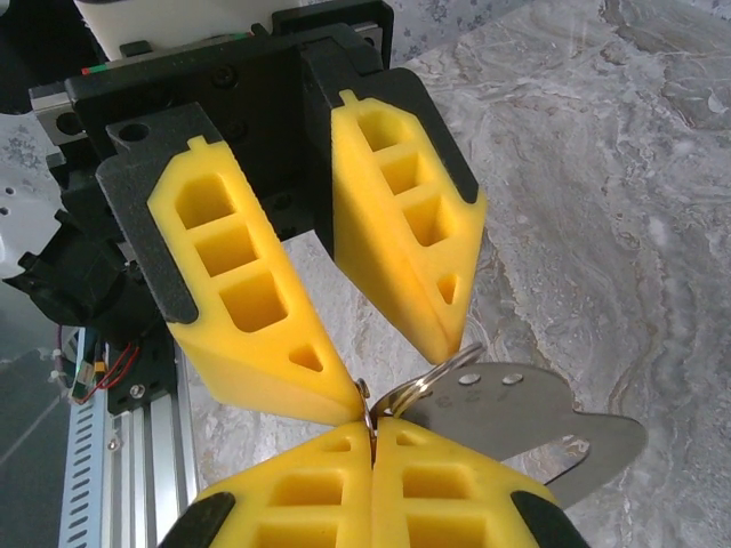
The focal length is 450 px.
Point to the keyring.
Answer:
(425,381)

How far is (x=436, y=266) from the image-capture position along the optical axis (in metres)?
0.096

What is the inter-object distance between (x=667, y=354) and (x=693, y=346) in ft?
0.063

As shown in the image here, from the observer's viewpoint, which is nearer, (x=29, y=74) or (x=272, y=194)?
(x=272, y=194)

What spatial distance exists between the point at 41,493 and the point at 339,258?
0.446m

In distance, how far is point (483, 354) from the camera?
1.203 feet

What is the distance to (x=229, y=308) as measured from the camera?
87 mm

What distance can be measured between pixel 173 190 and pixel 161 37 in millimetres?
60

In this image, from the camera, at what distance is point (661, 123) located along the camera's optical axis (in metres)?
0.457

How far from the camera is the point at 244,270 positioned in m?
0.086

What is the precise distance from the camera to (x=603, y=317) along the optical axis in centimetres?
35.6

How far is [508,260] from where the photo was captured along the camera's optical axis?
41.2 centimetres

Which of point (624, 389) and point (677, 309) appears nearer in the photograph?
point (624, 389)

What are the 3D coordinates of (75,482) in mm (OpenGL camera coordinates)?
(-267, -191, -404)

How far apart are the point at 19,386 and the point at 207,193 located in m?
0.554

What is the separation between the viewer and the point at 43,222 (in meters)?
0.367

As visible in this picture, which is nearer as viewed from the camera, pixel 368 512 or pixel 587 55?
pixel 368 512

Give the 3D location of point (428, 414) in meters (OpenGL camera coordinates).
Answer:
(0.014, -0.033, -0.103)
